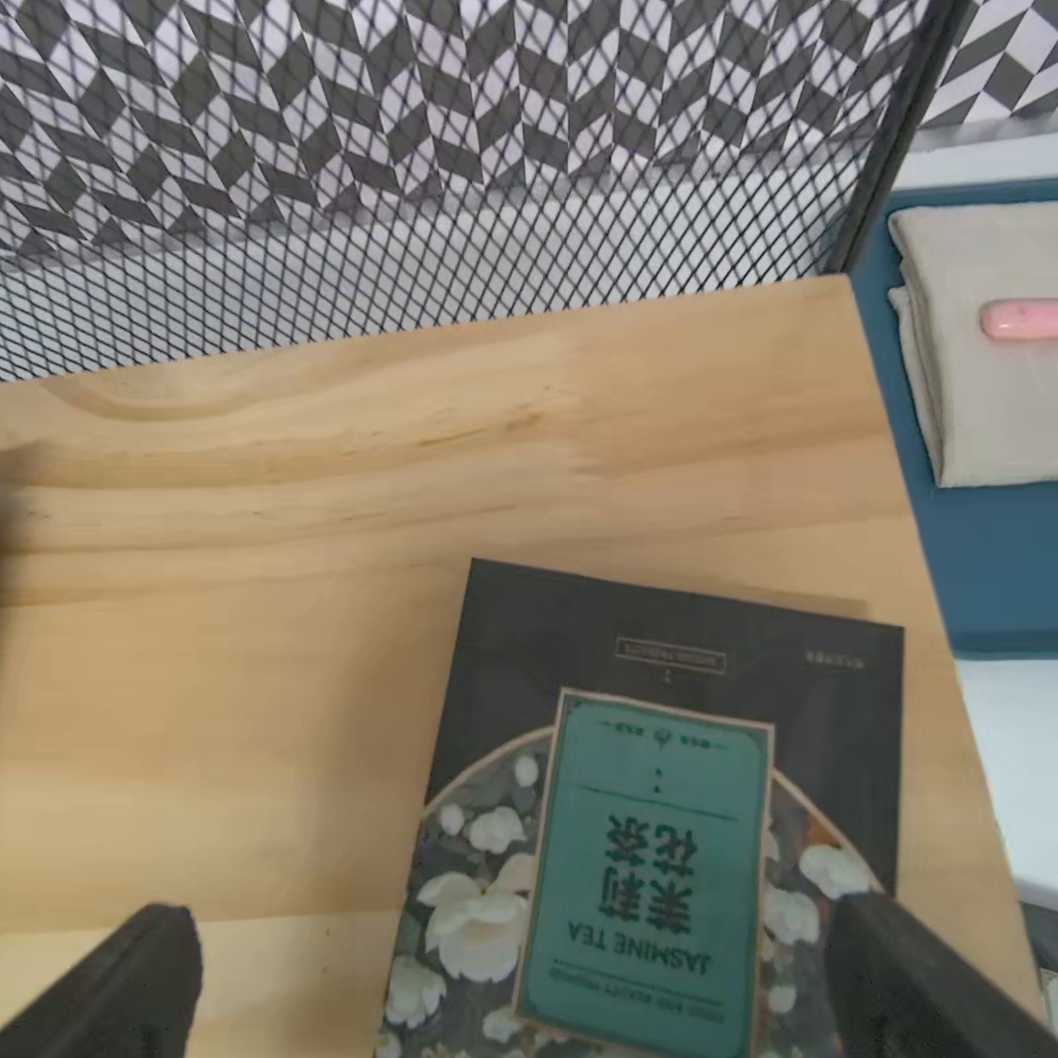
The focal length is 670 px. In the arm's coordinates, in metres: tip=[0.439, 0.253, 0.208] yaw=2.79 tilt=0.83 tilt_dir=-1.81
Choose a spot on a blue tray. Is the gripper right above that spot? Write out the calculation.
Blue tray: pixel (1028, 586)
Spot straight below the gripper: (496, 897)
Offset right in the image ≈ 0.227 m
Offset up in the image ≈ 0.100 m
Image right, in the arm's axes = (cos(yaw), sin(yaw)) = (cos(2.79), sin(2.79)) = (-0.939, 0.344)
Image up, in the arm's axes = (-sin(yaw), cos(yaw)) = (-0.344, -0.939)
Move = offset right × image right + offset up × image up = 0.227 × (-0.939, 0.344) + 0.100 × (-0.344, -0.939) = (-0.248, -0.016) m
New position = tip + move = (0.439, 0.253) + (-0.248, -0.016) = (0.191, 0.237) m
Length of the move = √((-0.248)² + (-0.016)²) = 0.249 m
Lined up (within 0.02 m)? 0.249 ≥ 0.02, so no
